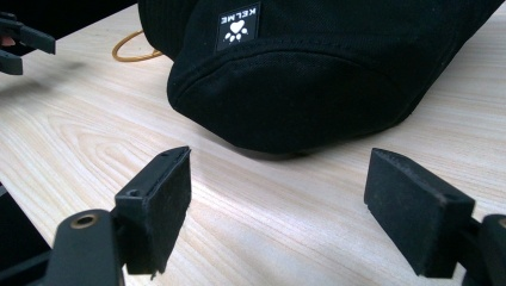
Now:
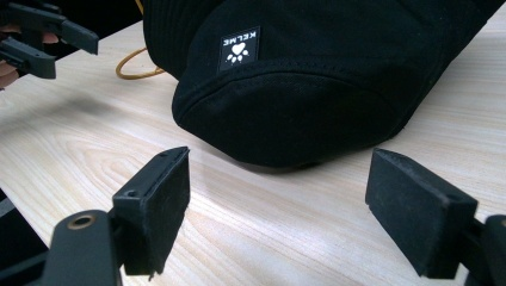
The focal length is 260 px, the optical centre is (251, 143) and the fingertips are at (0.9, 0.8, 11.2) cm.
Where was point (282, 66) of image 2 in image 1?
[283, 44]
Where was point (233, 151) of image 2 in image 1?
[230, 137]
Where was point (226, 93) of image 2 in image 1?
[223, 74]
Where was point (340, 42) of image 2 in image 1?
[347, 18]
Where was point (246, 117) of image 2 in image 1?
[244, 100]
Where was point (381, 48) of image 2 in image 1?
[391, 25]
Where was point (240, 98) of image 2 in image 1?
[238, 79]
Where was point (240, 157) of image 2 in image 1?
[238, 143]
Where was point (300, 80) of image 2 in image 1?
[302, 60]
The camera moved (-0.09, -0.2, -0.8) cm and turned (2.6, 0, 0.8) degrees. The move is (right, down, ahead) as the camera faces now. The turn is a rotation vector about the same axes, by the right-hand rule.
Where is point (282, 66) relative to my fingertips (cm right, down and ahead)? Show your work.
In image 1: (283, 44)
Lens distortion: small
Corrected for the turn = (283, 44) rotated by (-2.6, 0, -0.8) degrees = (281, 57)
Shift in y = 57 - 66 = -9 px, too small to triangulate
Depth by eye: about 13.4 cm
Right of the camera = (x - centre x) * depth / focal length = (282 - 251) * 13.4 / 260 = 1.6 cm
Down from the camera = (y - centre y) * depth / focal length = (66 - 143) * 13.4 / 260 = -4.0 cm
From the fingertips = (right, down, depth) - fingertips = (1.6, -4.0, 13.4) - (0.9, 0.8, 11.2) = (0.7, -4.8, 2.2) cm
Between the fingers? no
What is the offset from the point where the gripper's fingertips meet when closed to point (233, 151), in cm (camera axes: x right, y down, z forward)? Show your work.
In image 1: (230, 137)
Lens distortion: small
Corrected for the turn = (230, 137) rotated by (-2.6, 0, -0.8) degrees = (230, 149)
Shift in x = 230 - 233 = -3 px, too small to triangulate
Depth by eye: about 17.0 cm
Right of the camera = (x - centre x) * depth / focal length = (233 - 251) * 17.0 / 260 = -1.2 cm
Down from the camera = (y - centre y) * depth / focal length = (151 - 143) * 17.0 / 260 = 0.5 cm
From the fingertips = (right, down, depth) - fingertips = (-1.2, 0.5, 17.0) - (0.9, 0.8, 11.2) = (-2.1, -0.3, 5.8) cm
Between the fingers? no
